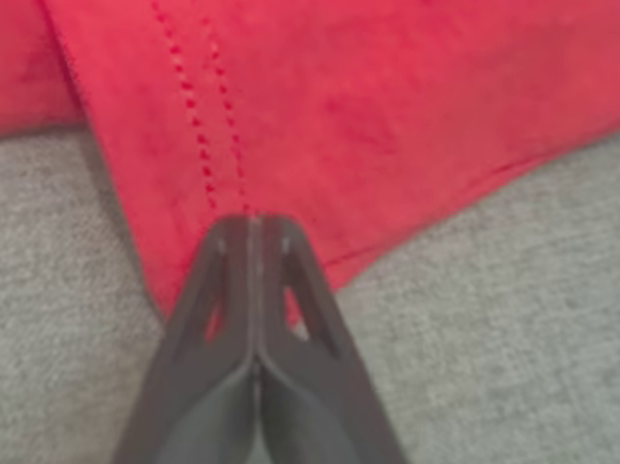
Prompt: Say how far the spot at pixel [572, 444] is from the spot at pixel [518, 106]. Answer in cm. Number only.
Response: 5.0

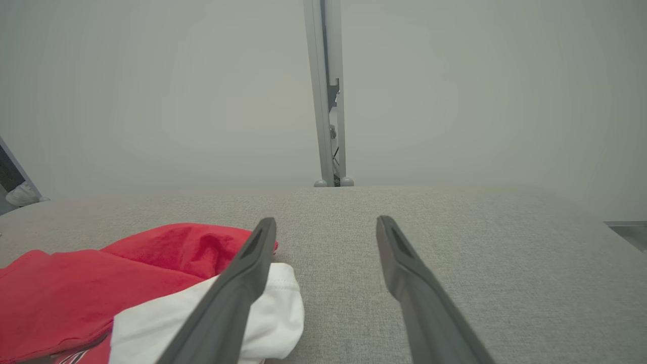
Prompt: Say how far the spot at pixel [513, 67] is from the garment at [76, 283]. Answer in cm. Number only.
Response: 80.3

